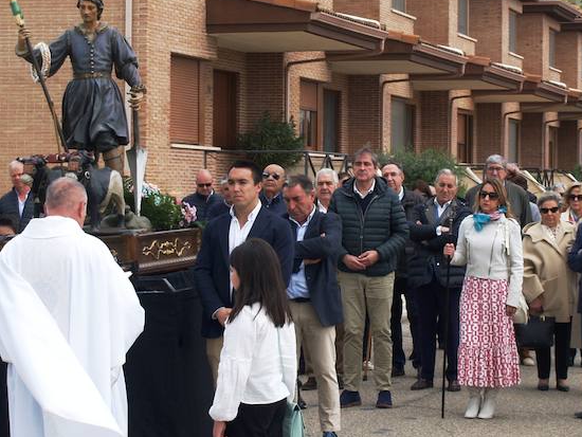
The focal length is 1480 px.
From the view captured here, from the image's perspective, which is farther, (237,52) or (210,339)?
(237,52)

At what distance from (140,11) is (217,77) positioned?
13.6 ft

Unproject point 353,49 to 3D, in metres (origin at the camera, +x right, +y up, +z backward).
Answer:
(1.25, 3.35, -29.13)

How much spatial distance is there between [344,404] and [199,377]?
3638mm

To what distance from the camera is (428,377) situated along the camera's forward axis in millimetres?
14481

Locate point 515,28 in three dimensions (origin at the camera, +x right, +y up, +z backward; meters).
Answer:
(7.16, 6.07, -46.60)

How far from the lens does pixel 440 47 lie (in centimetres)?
3483

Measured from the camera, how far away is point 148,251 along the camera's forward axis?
1019 cm

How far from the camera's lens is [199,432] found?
958 centimetres

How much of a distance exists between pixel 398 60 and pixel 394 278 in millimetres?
19527

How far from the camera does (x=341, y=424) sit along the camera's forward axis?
37.7 ft

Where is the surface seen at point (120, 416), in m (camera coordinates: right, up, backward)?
(-0.84, -0.97, -7.36)

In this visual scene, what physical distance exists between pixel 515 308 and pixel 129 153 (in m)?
3.50

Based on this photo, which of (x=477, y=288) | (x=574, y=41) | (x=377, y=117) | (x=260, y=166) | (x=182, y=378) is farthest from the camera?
(x=574, y=41)

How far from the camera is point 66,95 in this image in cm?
1100

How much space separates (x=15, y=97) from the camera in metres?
25.5

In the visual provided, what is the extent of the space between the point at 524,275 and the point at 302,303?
118 inches

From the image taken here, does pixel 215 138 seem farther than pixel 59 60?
Yes

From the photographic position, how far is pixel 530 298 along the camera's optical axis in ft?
44.8

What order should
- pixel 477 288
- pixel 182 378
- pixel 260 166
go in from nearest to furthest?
1. pixel 182 378
2. pixel 477 288
3. pixel 260 166

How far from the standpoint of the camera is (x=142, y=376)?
9380 mm

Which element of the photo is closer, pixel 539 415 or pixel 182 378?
pixel 182 378

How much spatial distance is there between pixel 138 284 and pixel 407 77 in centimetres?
2703
